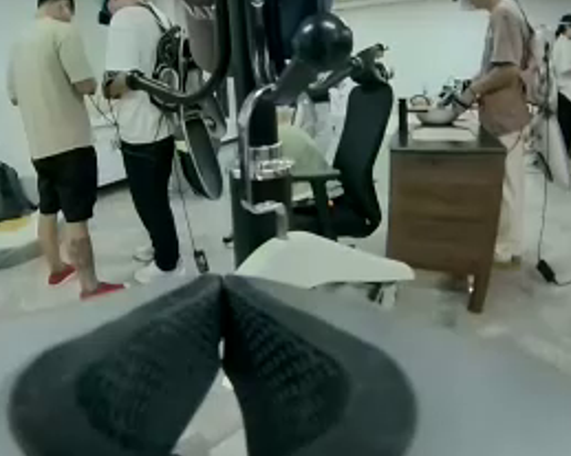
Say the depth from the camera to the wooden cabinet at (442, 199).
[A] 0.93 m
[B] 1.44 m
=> [B]
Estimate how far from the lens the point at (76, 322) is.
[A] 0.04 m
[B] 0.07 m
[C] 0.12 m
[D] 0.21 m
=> [B]
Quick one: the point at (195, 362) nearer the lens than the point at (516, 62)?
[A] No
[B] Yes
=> [B]
